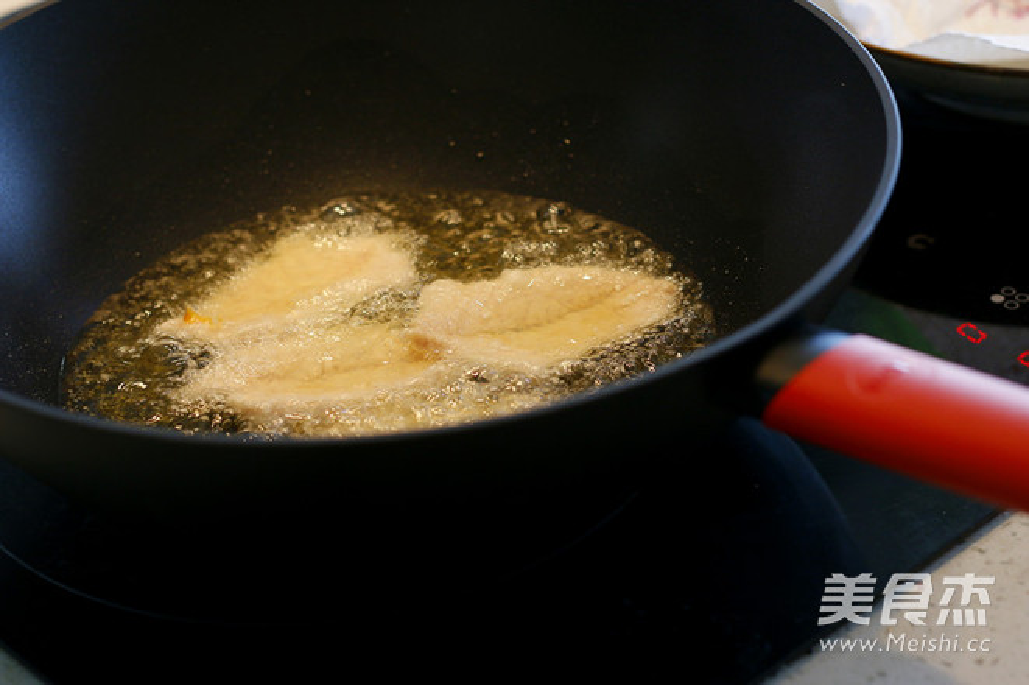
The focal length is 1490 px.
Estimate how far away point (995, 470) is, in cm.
29.9
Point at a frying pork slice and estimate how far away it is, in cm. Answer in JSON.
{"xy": [540, 313], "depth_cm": 44.2}
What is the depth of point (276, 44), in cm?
48.9
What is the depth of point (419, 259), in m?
0.48
